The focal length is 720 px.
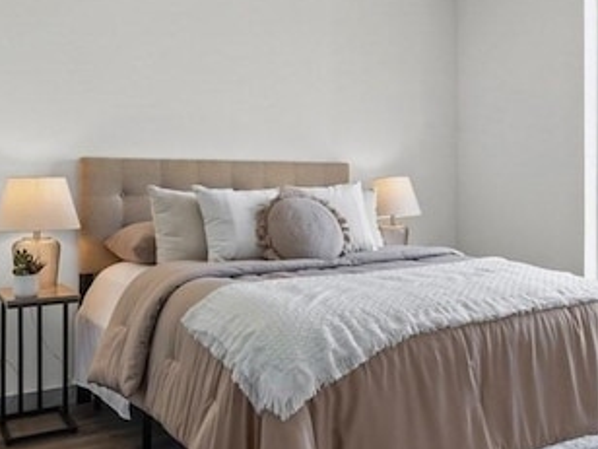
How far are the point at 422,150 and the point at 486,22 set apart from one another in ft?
3.25

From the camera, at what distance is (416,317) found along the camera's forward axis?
218 centimetres

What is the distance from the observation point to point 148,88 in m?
3.96

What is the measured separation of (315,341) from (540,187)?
287 centimetres

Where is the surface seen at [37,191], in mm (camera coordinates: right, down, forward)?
(-1126, -152, 3357)

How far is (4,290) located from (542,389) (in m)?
2.41

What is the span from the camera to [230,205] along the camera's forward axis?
11.1ft

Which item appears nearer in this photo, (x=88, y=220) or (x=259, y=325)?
(x=259, y=325)

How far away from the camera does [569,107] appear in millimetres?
4177

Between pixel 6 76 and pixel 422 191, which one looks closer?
pixel 6 76

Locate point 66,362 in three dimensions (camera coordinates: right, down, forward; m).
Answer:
(-1.05, 0.63, 3.55)

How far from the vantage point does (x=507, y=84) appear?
15.2 ft

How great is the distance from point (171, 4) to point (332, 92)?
1.12 meters

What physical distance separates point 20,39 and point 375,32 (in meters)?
2.15

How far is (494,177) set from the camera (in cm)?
478

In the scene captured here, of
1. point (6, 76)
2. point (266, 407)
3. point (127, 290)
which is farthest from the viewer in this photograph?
point (6, 76)

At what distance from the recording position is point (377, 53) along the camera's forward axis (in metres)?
4.72

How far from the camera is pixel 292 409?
1.92 m

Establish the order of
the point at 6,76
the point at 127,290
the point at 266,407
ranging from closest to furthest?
1. the point at 266,407
2. the point at 127,290
3. the point at 6,76

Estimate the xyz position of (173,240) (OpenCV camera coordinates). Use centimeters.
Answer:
(-56, 7, 342)

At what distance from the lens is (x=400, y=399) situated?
2.12 metres

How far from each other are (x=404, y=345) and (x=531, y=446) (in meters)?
0.63

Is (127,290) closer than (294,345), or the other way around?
(294,345)
